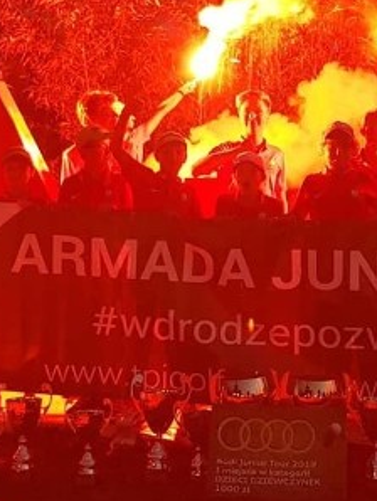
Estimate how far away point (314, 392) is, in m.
6.242
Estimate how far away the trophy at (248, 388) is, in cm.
623.0
